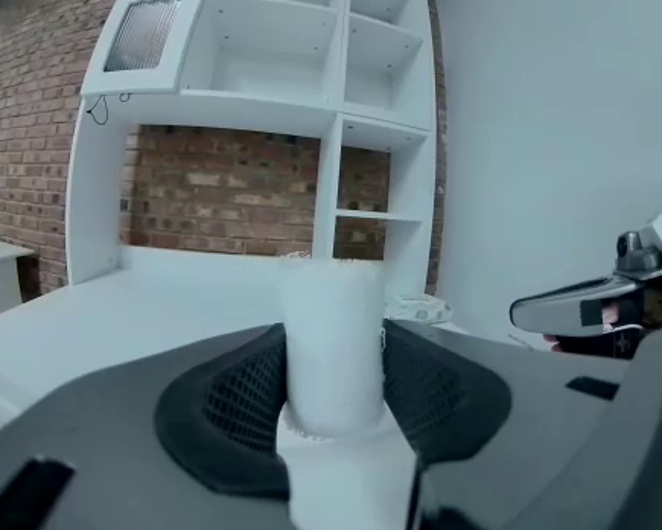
Question: Please compute the straight-line distance between the cylinder @ (334, 340) and the surface at (146, 183). Give it in centimetres. No need to be exact. Reply in plain English.
Answer: Roughly 91cm.

Question: Guess how far the cylinder @ (334, 340) is from the lens. Give it in centimetres. No need to be exact. Reply in plain English.
Answer: Estimated at 9cm.

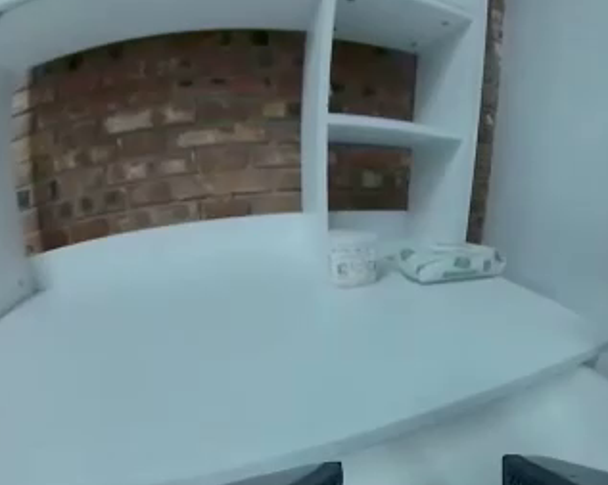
Question: Please compute the straight-line distance between the surface at (271, 315) and the surface at (271, 384). Give it in centimetres. No need to be exact. Reply in plain English.
Answer: Roughly 13cm.

Question: Guess how far the surface at (271, 384) is from the lens. Give it in centimetres. No need to be exact. Reply in plain English.
Answer: Estimated at 23cm.

